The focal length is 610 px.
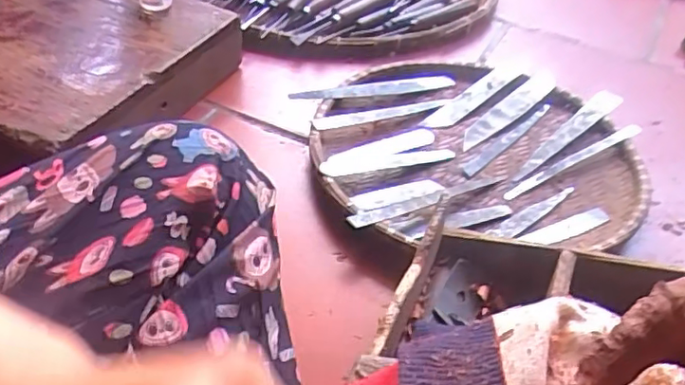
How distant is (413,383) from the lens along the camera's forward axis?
277 millimetres

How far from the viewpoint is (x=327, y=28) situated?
0.789 metres

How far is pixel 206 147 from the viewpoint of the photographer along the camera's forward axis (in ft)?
1.379

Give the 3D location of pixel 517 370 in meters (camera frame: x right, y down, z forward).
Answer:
(0.076, 0.077, 0.264)

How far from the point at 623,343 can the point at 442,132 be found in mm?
487

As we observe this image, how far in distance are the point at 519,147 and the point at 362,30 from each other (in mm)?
261

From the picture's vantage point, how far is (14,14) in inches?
25.77

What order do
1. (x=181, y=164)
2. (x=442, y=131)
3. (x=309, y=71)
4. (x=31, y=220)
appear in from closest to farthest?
(x=31, y=220)
(x=181, y=164)
(x=442, y=131)
(x=309, y=71)

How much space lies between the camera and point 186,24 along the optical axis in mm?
662

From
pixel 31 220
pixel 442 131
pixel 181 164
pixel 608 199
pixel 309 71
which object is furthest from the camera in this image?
pixel 309 71

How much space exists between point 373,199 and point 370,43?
29.0 cm

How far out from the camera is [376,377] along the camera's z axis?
0.978 ft

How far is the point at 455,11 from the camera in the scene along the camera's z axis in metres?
0.808

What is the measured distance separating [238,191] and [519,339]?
213 mm

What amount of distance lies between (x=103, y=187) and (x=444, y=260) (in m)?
0.249

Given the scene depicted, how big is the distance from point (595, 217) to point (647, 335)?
1.323 feet

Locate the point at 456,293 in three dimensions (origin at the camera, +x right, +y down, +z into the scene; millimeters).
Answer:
(85, 75, 448)

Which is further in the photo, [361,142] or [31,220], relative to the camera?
[361,142]

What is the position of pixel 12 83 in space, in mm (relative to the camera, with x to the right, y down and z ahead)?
(-307, -101, 565)

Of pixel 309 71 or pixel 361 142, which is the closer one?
pixel 361 142

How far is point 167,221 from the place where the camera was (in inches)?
14.56

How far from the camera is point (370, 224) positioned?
20.96 inches

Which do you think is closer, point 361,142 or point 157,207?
point 157,207
